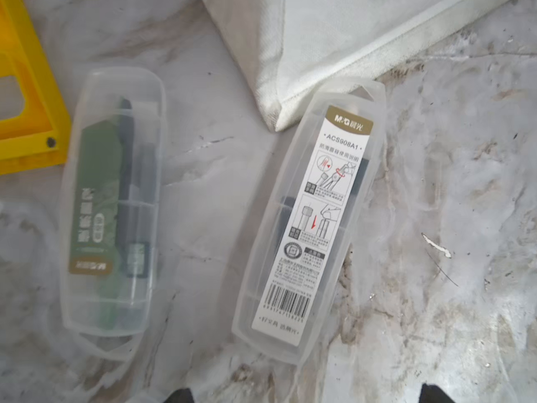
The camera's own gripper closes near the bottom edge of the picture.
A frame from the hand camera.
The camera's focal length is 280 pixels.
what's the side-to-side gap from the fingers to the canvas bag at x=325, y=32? 0.7 cm right.
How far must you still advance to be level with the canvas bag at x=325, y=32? 8.3 cm.
